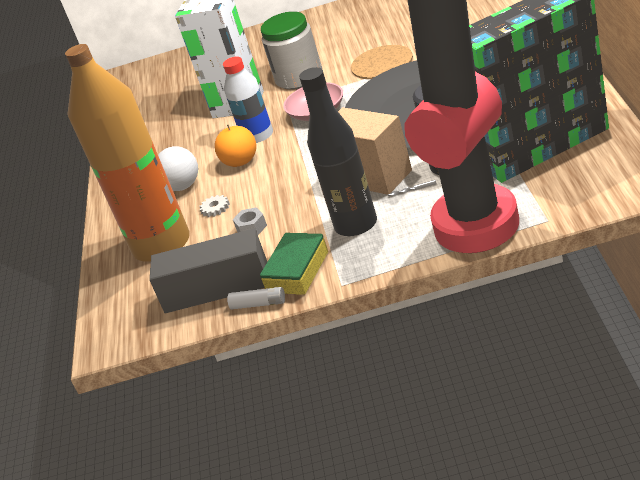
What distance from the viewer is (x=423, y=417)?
2.19 meters

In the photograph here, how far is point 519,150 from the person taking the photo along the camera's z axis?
1422mm

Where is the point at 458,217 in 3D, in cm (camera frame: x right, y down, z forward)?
(17.1, -2.8, 133.4)

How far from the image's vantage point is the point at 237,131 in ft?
5.30

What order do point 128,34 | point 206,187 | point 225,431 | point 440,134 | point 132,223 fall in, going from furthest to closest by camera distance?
point 225,431 → point 128,34 → point 206,187 → point 132,223 → point 440,134

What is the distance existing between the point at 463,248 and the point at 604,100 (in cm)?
30.5

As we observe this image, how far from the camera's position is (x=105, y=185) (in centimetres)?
143.8

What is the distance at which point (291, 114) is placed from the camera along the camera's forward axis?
1679 millimetres

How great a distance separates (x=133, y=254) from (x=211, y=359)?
1.02 metres

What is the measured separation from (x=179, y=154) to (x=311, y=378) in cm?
90.6

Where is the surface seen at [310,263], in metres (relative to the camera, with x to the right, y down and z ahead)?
(-0.012, 0.030, 1.367)

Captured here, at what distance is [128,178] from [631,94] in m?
0.89

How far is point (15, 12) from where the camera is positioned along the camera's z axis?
4652 mm

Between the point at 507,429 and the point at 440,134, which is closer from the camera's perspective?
the point at 440,134

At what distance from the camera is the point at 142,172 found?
4.685ft

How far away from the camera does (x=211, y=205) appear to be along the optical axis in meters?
1.57

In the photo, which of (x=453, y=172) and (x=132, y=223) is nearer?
(x=453, y=172)
